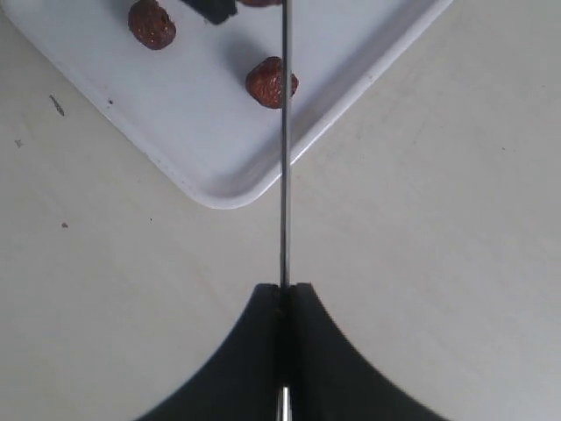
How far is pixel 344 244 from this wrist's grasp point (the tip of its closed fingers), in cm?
13.4

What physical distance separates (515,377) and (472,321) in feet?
0.135

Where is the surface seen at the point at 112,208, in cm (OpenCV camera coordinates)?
(-9.8, 0.9, 25.7)

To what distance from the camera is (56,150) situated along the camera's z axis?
0.256 m

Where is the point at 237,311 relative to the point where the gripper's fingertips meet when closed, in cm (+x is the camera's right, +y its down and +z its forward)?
(-2.6, 3.7, 13.6)

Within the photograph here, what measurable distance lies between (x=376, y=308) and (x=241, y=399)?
0.199m

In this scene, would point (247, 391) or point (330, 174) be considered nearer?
point (247, 391)

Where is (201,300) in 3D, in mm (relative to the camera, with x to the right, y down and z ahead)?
(-46, 64, 257)

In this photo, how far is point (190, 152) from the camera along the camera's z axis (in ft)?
0.817

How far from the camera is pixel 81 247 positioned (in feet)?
0.853

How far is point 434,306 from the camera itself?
0.815 feet

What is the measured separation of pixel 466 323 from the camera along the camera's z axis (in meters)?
0.248

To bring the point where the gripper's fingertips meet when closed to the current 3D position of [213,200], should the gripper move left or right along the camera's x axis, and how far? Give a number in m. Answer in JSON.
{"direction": "left", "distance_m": 0.039}

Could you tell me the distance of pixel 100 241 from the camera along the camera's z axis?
259 mm

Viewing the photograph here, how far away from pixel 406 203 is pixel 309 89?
8.5cm

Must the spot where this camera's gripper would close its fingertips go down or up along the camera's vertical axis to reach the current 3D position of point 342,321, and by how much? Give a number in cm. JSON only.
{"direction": "down", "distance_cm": 4.1}

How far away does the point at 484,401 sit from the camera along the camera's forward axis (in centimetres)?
25.1

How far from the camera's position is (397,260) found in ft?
0.813

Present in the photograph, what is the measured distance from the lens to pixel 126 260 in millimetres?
259

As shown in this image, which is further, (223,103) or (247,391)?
(223,103)

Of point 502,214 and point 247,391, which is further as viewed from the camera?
point 502,214

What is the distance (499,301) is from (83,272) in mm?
242

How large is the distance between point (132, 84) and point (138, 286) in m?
0.118

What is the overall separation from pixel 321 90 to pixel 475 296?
0.478 ft

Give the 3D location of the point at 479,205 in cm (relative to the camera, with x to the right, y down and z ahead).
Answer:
(11.2, 0.7, 24.3)
